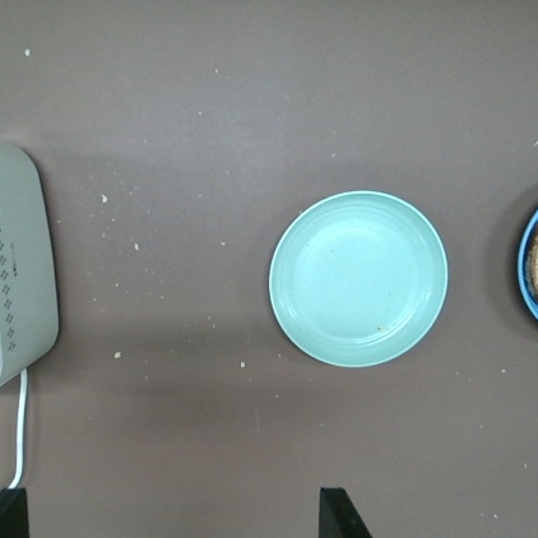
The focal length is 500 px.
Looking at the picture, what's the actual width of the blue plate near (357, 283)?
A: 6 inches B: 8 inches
B
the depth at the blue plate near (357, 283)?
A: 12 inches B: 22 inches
B
